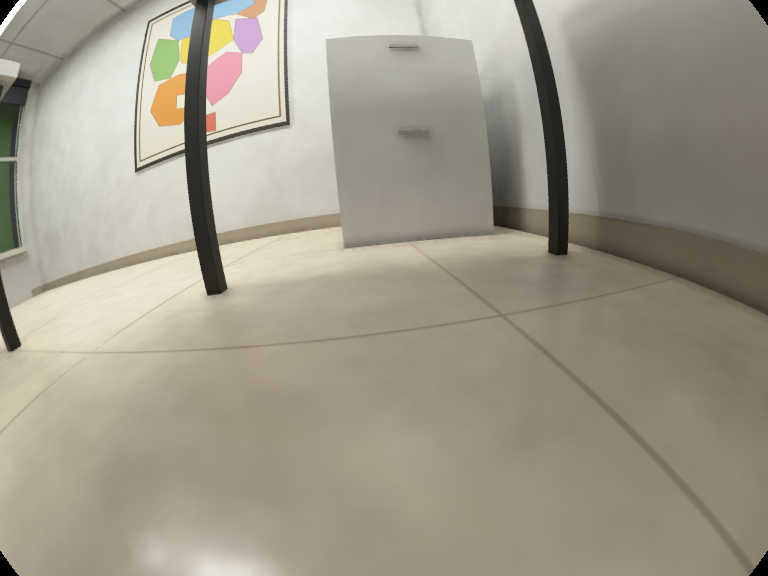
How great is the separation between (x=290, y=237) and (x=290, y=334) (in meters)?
1.276

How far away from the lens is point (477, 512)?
0.316ft

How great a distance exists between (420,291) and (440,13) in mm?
1800

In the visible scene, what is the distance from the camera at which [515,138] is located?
2.788ft

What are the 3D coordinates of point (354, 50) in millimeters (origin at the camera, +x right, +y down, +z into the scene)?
(-94, -755, 663)

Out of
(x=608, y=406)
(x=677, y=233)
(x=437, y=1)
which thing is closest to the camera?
(x=608, y=406)

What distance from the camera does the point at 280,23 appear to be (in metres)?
1.268

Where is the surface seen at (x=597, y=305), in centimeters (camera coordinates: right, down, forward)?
(27.2, 2.2, 28.5)

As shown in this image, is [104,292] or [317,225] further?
[317,225]

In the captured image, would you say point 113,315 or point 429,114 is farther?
point 429,114

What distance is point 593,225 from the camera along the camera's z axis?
0.572m

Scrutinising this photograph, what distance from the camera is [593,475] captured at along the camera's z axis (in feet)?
0.310

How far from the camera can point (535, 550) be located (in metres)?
0.069

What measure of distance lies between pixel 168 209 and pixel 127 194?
1.653 feet

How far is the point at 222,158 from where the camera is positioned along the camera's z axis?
1.550 m

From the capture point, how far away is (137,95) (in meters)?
1.236

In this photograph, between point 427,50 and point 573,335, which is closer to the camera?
point 573,335

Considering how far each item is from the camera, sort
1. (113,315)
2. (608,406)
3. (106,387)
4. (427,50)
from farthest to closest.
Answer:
1. (427,50)
2. (113,315)
3. (106,387)
4. (608,406)

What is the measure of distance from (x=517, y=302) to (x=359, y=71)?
32.24 inches

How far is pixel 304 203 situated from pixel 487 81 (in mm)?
1292

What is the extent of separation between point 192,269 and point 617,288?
120.0 cm

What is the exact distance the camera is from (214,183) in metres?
1.593

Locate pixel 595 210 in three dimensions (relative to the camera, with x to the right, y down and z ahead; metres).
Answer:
(0.544, -0.199, 0.559)
